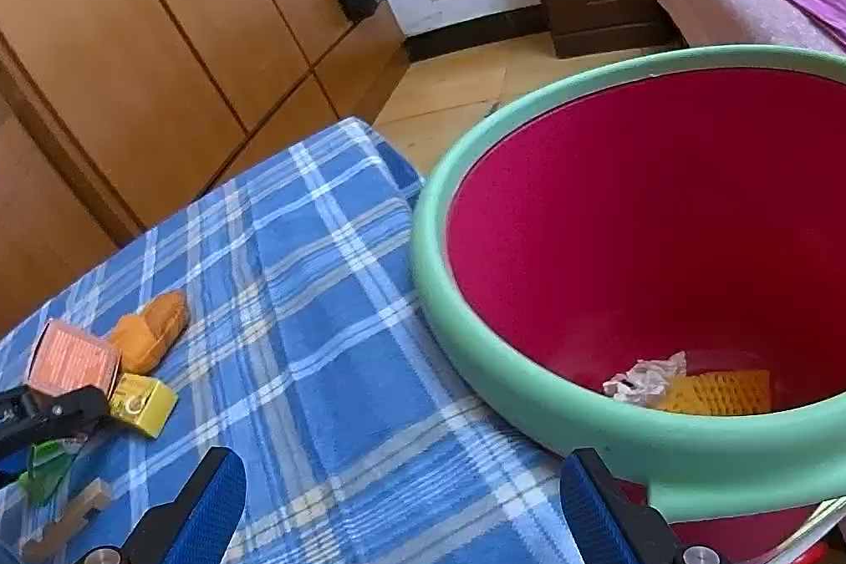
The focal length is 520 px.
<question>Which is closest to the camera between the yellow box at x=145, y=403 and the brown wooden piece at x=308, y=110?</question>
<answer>the yellow box</answer>
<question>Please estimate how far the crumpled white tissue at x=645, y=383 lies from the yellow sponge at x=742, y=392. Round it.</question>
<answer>8 cm</answer>
